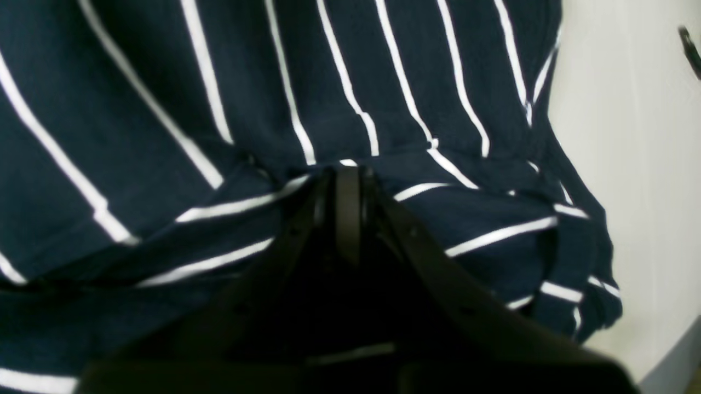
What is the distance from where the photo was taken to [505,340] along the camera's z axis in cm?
5.1

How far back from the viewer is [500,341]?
51 mm

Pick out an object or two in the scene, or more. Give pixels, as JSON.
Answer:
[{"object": "T-shirt", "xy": [383, 82]}]
